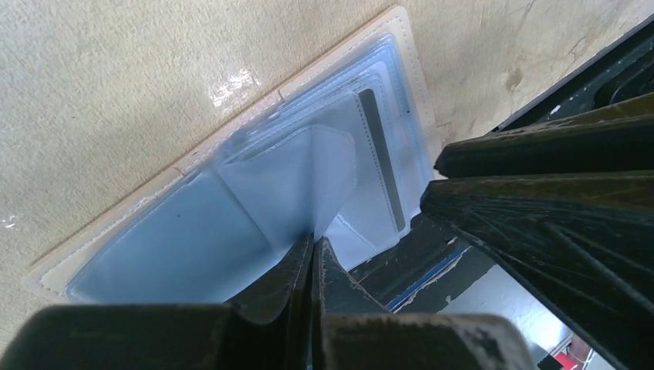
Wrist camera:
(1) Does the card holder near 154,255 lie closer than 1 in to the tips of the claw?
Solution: No
